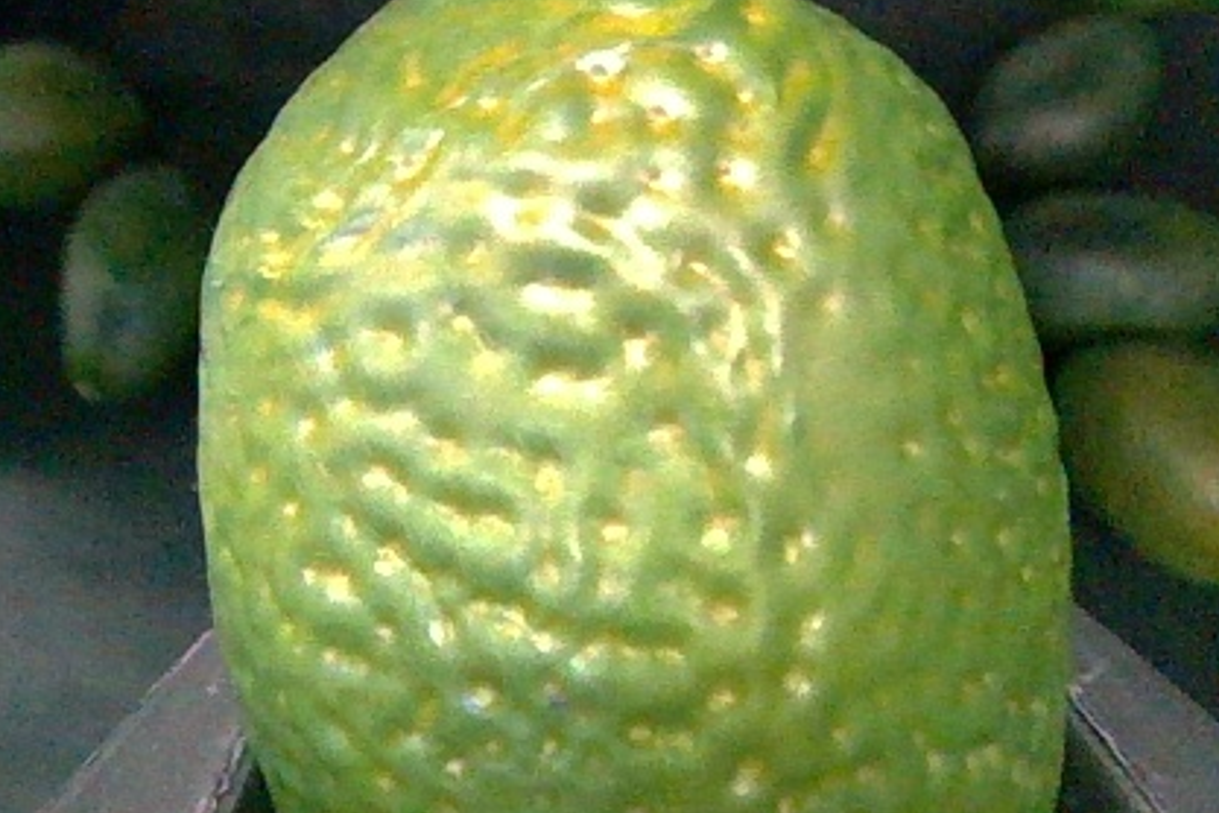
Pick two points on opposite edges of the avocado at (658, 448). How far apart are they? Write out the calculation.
Real size ~ 5.3 cm
Edge pixels: (200, 448), (1056, 448)
Size in pixels = 1056 - 200 = 856 px
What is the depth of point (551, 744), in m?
0.06
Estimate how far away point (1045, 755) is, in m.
0.07
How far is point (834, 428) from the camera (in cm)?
6.2
